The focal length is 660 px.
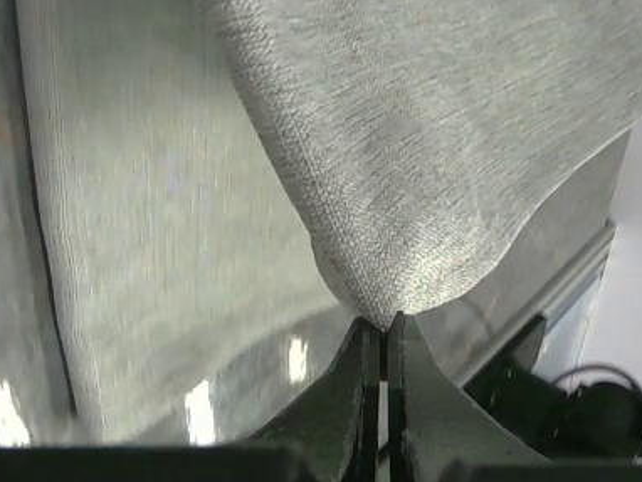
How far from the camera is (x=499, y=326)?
58.5cm

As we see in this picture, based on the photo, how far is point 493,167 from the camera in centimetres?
16.5

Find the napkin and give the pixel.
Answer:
(400,89)

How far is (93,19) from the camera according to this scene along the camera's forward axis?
192 millimetres

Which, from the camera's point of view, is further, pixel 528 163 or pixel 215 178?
pixel 215 178

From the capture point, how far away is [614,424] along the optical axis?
0.521 metres

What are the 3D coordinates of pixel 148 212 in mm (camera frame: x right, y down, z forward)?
(-58, -10, 233)

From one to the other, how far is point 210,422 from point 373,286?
0.194 meters

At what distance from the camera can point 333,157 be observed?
0.443 feet

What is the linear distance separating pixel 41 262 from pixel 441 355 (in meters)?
0.346

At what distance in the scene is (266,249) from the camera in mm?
288

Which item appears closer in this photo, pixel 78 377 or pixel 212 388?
pixel 78 377

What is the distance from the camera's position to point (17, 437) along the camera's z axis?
0.228 metres

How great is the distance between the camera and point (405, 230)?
141 millimetres

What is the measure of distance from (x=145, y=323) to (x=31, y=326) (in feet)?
0.146

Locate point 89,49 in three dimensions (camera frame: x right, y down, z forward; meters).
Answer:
(-0.065, -0.055, 0.195)

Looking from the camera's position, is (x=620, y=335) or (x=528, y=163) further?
(x=620, y=335)

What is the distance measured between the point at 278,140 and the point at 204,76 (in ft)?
0.345
